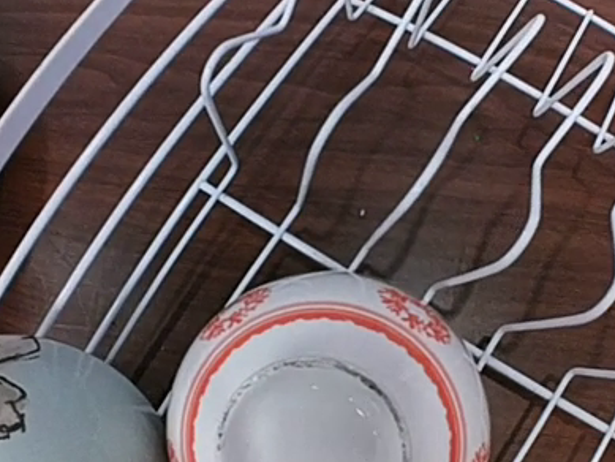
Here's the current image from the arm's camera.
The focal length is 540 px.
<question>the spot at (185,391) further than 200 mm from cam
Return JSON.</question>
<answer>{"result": false}</answer>
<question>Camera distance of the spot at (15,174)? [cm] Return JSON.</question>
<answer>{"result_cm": 26.0}</answer>
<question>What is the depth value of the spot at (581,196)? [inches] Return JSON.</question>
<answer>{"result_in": 8.6}</answer>
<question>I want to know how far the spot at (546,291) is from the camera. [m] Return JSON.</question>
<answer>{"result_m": 0.209}</answer>
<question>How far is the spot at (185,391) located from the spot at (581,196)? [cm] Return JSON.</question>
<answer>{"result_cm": 18.4}</answer>
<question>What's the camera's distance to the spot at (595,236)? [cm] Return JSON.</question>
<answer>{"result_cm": 21.3}</answer>
